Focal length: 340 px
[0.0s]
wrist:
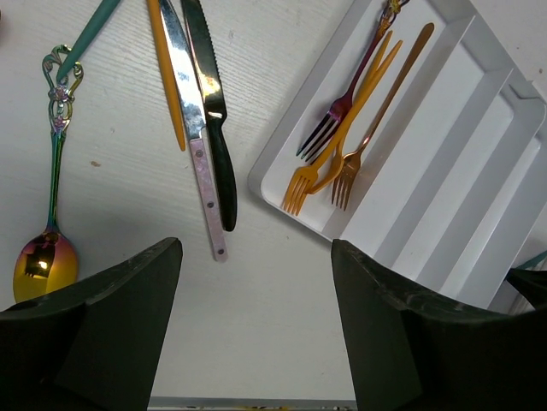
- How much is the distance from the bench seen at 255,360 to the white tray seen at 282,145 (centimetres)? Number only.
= 23.4
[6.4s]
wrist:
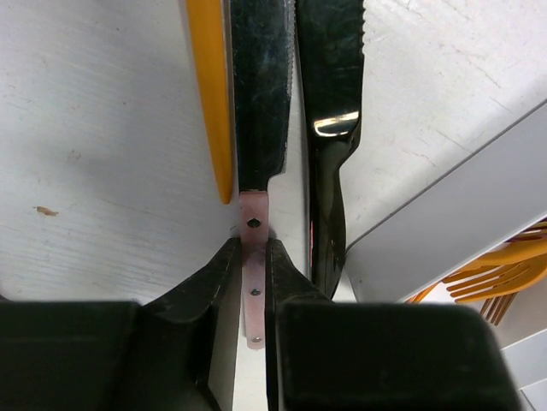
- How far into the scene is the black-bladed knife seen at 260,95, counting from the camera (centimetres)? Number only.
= 10.4
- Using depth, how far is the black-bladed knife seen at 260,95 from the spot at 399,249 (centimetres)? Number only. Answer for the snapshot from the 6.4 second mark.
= 8.4
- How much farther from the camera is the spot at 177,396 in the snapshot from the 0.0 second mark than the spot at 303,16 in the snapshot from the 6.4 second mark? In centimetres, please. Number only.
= 24.9
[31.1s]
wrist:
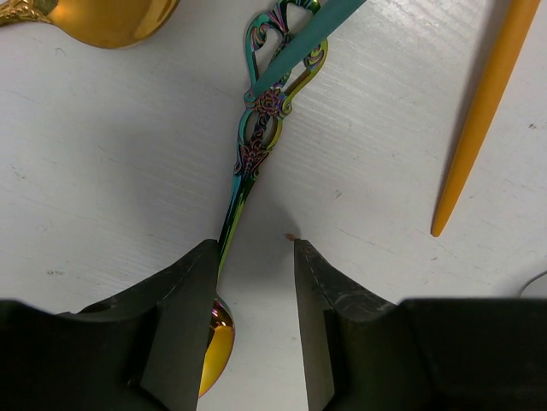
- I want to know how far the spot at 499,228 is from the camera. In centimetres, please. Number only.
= 15.2
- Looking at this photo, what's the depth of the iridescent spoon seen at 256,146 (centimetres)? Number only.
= 12.5
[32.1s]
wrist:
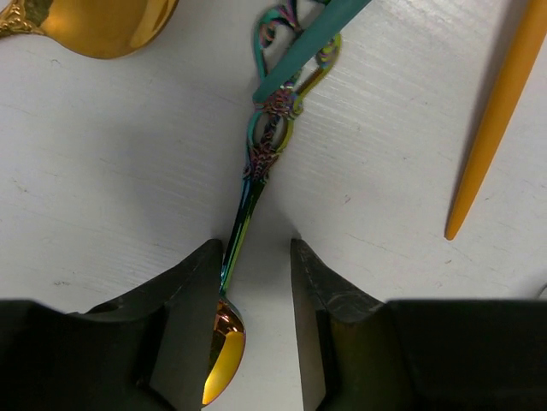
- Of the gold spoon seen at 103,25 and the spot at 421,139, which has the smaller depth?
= gold spoon seen at 103,25
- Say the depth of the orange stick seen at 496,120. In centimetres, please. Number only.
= 11.2
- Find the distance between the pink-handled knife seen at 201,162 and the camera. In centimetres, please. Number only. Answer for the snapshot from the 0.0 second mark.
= 28.7
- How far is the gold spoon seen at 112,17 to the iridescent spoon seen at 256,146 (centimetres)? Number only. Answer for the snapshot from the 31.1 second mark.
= 5.9
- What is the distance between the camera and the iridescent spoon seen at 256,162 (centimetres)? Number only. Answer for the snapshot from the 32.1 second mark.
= 12.3
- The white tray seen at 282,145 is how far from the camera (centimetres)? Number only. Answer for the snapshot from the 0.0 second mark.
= 28.3
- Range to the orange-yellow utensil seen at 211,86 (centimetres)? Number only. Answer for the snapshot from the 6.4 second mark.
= 9.8
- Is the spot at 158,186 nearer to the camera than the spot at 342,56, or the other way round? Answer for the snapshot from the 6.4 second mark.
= spot at 342,56
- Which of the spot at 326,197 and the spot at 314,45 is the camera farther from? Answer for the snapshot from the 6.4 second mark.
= spot at 326,197
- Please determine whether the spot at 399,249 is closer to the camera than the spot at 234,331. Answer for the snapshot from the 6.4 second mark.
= No
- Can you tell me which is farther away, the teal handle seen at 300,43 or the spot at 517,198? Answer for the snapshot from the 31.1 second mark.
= spot at 517,198
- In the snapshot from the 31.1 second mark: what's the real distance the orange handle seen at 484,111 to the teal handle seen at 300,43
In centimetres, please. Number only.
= 6.9
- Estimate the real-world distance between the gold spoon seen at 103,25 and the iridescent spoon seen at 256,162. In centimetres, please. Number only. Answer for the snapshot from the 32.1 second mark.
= 6.2
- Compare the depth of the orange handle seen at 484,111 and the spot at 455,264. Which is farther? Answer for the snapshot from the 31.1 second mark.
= spot at 455,264
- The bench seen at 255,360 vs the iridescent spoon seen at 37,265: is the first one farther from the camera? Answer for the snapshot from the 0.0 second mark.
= Yes
